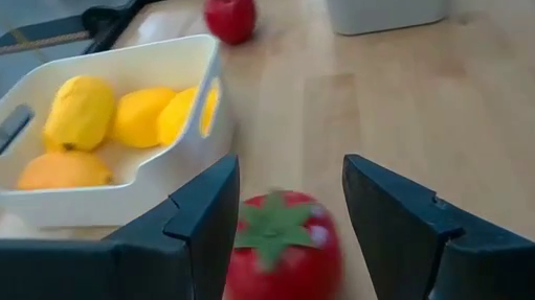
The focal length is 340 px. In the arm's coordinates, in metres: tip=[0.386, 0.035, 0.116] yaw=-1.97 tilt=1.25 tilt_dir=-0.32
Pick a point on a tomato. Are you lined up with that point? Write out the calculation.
Tomato: pixel (281, 246)
Going straight down, the gripper lands at: (320, 269)
Error right in the picture ≈ -0.016 m
Error up in the picture ≈ 0.009 m
Picture right, in the arm's axes = (cos(yaw), sin(yaw)) = (cos(-1.97), sin(-1.97)) = (-0.389, -0.921)
Picture up, in the arm's axes = (-sin(yaw), cos(yaw)) = (0.921, -0.389)
Move = error right * picture right + error up * picture up = -0.016 * (-0.389, -0.921) + 0.009 * (0.921, -0.389) = (0.015, 0.011) m
Target = tip + move = (0.386, 0.035) + (0.015, 0.011) = (0.401, 0.046) m
Length of the move = sqrt(0.015^2 + 0.011^2) = 0.019 m
Lined up (within 0.02 m)? 0.019 < 0.02, so yes
